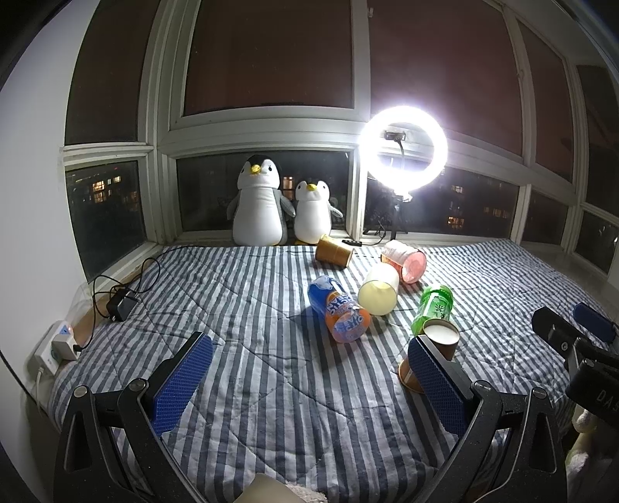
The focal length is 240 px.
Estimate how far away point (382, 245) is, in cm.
80.1
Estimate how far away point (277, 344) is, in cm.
36.1
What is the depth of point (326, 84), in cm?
63.4
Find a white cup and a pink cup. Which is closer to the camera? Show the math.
White cup: at (377, 296), depth ~ 42.3 cm
Pink cup: at (409, 260), depth ~ 51.9 cm
Comparison: 42.3 < 51.9
Answer: white cup
